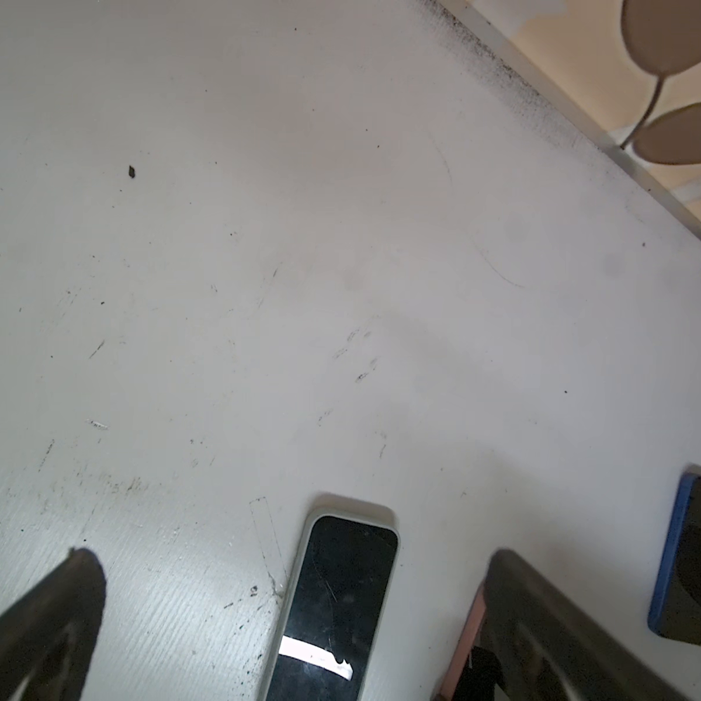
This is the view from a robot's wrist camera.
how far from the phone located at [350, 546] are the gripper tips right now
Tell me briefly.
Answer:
I'd put it at 21.2 centimetres.
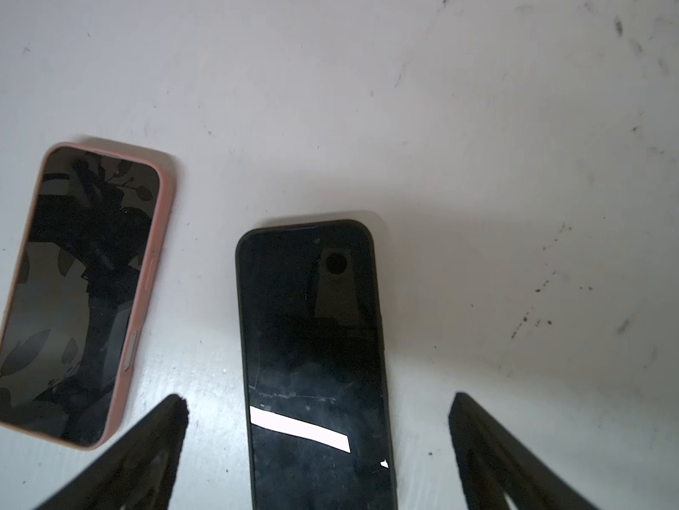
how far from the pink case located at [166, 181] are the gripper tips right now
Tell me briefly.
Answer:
I'd put it at 13.4 centimetres.
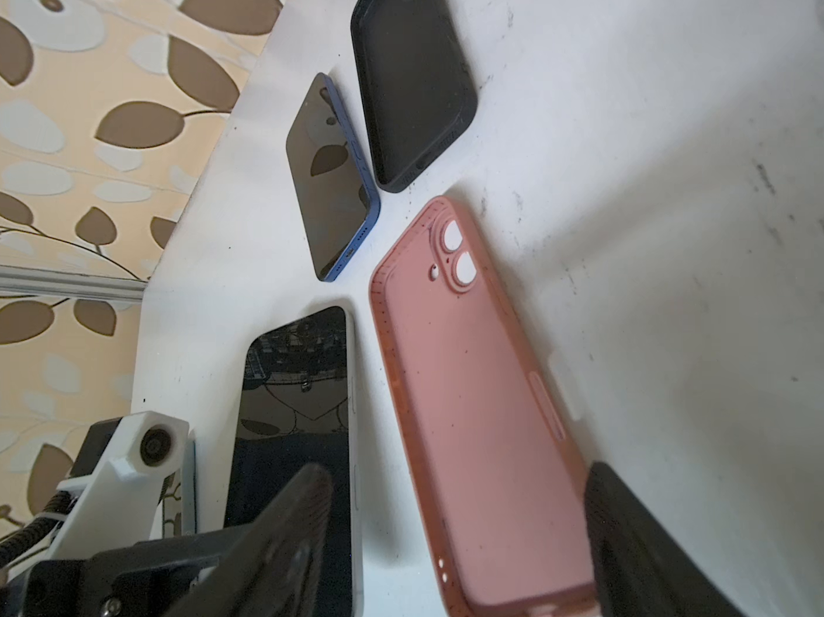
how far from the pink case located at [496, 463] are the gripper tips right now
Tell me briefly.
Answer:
I'd put it at 6.1 centimetres.
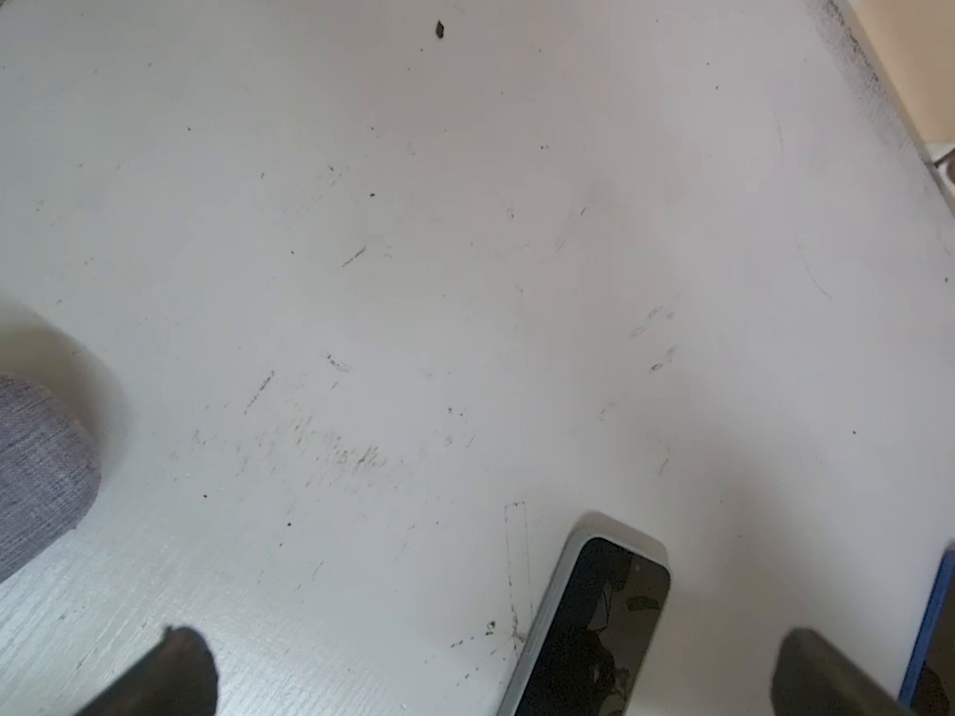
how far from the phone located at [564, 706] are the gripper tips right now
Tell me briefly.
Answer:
I'd put it at 26.5 centimetres.
